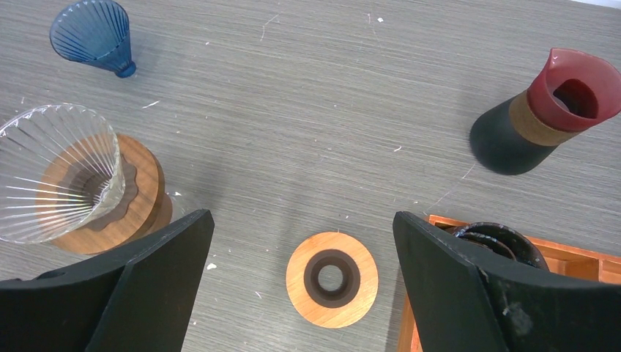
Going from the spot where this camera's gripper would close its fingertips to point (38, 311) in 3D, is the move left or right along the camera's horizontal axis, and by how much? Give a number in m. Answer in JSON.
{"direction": "left", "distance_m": 0.044}

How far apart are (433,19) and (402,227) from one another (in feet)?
1.47

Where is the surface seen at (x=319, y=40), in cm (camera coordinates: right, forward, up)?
(1.9, 46.5, 20.5)

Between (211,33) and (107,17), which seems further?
(211,33)

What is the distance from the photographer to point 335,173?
0.40 meters

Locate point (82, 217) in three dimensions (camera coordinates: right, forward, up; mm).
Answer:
(-169, 236, -28)

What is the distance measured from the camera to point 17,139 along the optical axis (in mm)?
216

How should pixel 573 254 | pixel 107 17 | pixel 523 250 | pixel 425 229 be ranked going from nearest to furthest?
pixel 425 229
pixel 523 250
pixel 573 254
pixel 107 17

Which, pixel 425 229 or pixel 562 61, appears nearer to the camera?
pixel 425 229

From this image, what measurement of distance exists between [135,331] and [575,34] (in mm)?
629

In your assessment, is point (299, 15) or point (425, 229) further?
point (299, 15)

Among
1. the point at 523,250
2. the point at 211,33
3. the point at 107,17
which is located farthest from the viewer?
the point at 211,33

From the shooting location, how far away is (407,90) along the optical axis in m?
0.44

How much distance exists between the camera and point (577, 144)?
40.7 cm

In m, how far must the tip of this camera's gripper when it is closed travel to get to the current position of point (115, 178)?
0.13

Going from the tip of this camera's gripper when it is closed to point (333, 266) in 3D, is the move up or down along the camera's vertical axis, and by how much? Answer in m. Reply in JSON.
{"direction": "down", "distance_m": 0.082}

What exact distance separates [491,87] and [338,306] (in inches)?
14.10

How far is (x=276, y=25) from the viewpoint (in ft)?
1.56

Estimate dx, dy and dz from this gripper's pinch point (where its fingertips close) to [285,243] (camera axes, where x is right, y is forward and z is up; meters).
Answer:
(-0.023, 0.228, -0.057)

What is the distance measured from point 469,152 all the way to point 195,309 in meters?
0.39

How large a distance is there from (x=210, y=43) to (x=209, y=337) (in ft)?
1.30

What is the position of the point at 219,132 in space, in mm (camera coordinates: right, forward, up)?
(-117, 423, 64)

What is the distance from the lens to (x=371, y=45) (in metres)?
0.46

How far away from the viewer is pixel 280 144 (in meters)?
0.42

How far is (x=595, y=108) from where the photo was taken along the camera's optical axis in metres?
0.29

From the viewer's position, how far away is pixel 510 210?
15.08 inches
